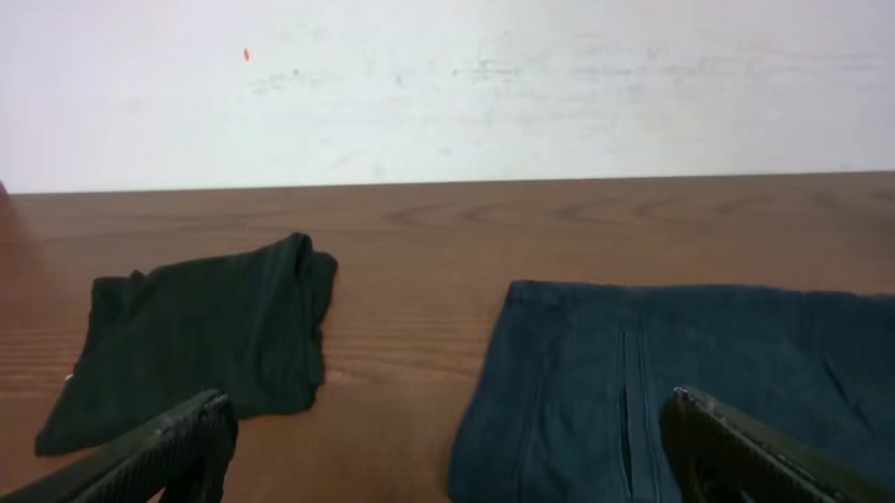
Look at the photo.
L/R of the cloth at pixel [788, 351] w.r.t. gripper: Right.
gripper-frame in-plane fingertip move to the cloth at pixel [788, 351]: 9.8 in to the right and 5.5 in down.
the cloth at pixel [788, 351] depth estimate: 13.1 in.
